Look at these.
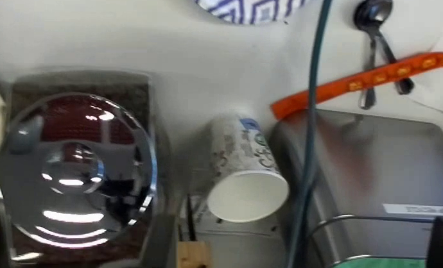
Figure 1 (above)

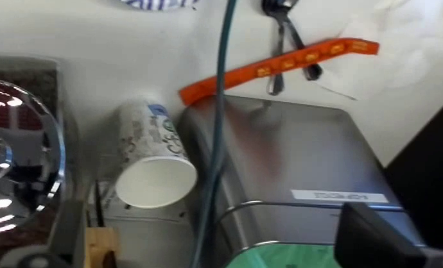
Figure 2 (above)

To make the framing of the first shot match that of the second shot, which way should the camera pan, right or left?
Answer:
right
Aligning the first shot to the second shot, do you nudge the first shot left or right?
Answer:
left
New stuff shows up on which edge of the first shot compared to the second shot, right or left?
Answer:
left
